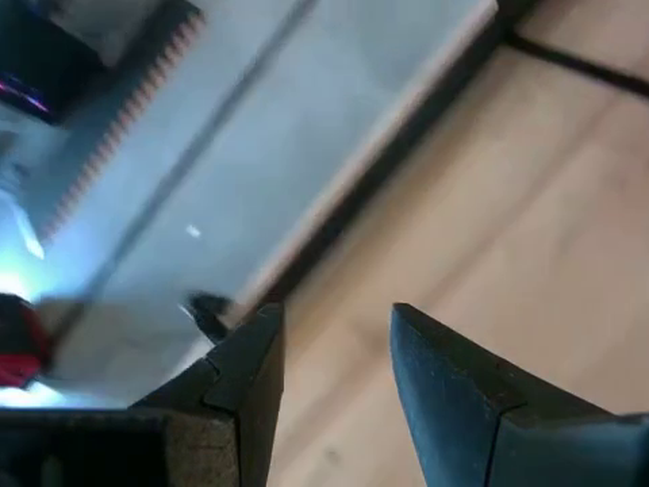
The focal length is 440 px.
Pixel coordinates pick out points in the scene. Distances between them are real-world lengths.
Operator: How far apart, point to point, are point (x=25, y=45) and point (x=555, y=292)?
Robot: About 2.78 m.
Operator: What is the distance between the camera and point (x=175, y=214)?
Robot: About 1.83 m.
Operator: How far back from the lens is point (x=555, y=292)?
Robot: About 0.29 m.
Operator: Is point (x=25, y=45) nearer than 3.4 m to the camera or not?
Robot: Yes.
